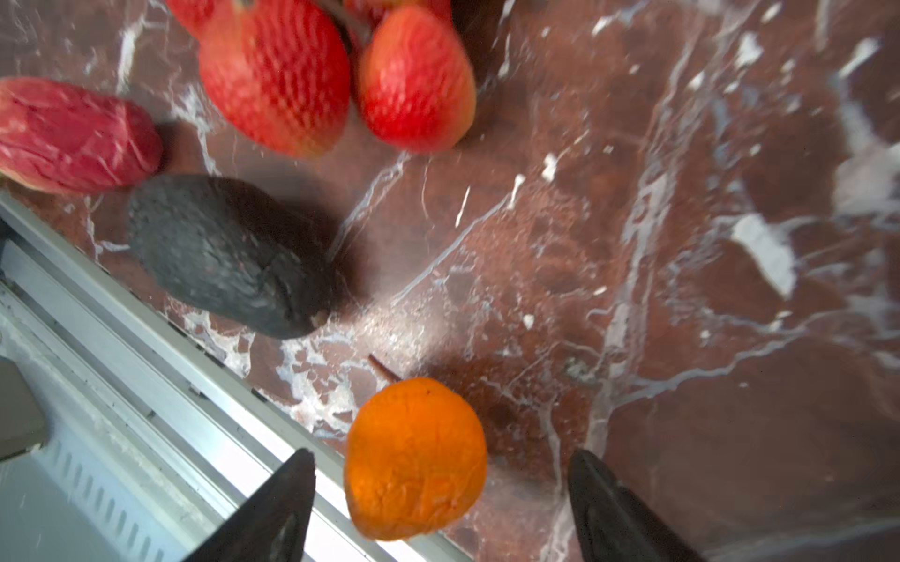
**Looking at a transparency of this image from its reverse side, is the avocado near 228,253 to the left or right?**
right

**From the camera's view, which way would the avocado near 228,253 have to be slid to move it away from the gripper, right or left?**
left

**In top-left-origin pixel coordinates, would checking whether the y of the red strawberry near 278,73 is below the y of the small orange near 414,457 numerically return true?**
yes

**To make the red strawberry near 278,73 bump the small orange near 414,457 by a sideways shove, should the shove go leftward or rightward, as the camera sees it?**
rightward

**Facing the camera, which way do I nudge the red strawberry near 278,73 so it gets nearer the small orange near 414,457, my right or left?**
left

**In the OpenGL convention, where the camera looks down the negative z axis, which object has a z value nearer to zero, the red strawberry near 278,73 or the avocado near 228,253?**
the red strawberry

